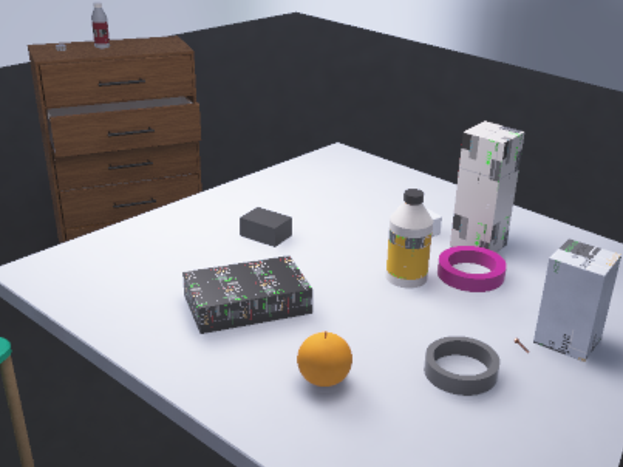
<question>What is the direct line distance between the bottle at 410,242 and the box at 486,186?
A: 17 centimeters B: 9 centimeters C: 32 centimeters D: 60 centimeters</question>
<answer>A</answer>
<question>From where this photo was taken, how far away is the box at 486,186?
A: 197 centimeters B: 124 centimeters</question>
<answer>B</answer>
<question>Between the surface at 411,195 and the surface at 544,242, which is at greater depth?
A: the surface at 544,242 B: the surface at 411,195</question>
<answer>A</answer>
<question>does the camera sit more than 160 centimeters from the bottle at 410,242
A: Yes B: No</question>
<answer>B</answer>
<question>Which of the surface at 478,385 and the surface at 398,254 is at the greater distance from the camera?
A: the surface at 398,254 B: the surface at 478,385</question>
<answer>A</answer>
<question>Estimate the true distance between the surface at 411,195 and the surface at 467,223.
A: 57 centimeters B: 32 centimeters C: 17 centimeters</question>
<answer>C</answer>
